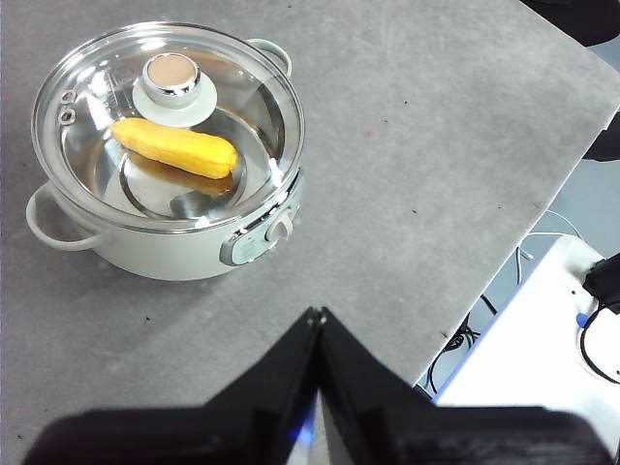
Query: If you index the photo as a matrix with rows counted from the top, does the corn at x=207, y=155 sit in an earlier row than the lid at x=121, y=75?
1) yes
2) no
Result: 2) no
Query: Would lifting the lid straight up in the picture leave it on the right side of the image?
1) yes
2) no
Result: 2) no
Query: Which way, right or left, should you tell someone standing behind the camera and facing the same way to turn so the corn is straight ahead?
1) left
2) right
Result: 1) left
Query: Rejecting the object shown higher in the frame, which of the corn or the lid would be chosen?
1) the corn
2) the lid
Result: 1) the corn
